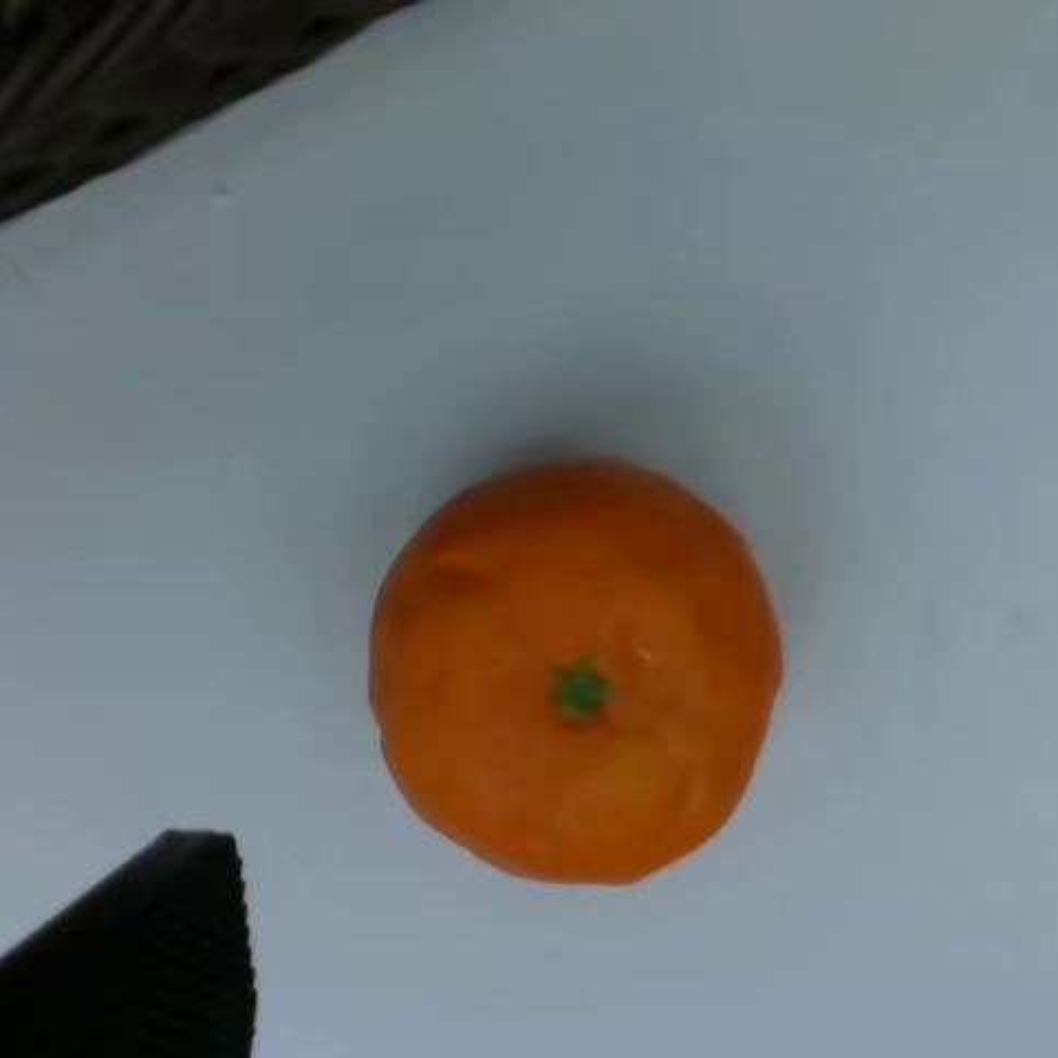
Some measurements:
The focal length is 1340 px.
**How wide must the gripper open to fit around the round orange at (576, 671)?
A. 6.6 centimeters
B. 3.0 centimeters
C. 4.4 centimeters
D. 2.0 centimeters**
A

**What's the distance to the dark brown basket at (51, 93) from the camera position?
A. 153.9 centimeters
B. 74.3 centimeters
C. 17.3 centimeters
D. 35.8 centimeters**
C

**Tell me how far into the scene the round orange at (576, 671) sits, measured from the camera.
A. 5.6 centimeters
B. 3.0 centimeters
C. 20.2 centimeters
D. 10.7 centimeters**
C

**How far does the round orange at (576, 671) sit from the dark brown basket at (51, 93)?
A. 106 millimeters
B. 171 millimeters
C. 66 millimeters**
A

